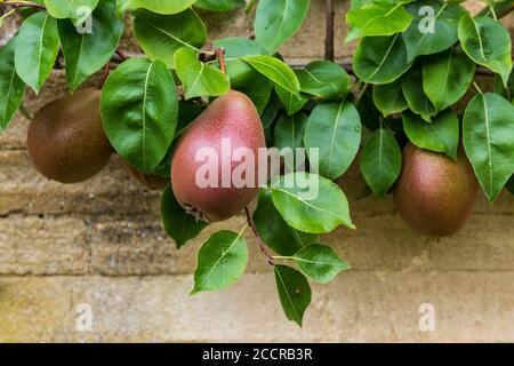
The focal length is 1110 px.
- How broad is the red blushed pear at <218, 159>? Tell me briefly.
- About 6.0 cm.
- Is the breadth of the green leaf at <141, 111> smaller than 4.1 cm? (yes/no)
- No
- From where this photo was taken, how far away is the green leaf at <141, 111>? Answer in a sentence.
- The depth is 80.2 cm.
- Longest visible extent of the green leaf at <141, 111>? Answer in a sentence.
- I'd say 8.2 cm.
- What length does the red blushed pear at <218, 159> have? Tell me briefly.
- around 9.1 cm
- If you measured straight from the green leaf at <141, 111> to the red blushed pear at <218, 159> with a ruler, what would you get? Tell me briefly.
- approx 8.2 cm
